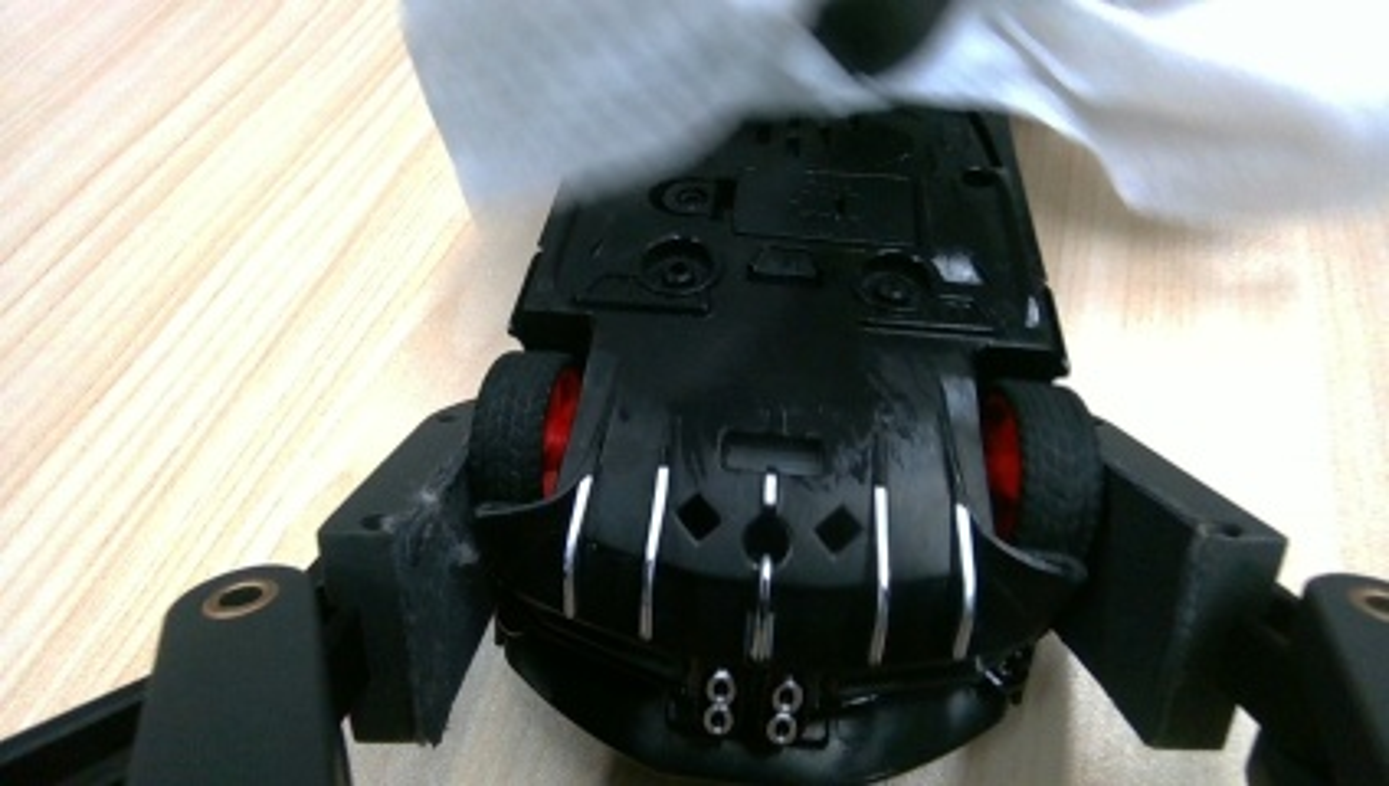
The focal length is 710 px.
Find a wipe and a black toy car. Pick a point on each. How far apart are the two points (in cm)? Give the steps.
Wipe: pixel (1217, 93), depth ~ 11.6 cm
Black toy car: pixel (784, 453), depth ~ 7.0 cm
Offset across the image ~ 9.5 cm
Depth offset = 11.6 - 7.0 = 4.6 cm
Total distance = sqrt(offset across the image**2 + depth offset**2) = sqrt(9.5**2 + 4.6**2) = 10.6 cm
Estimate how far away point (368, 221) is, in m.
0.16
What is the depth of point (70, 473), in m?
0.13
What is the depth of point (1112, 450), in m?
0.08
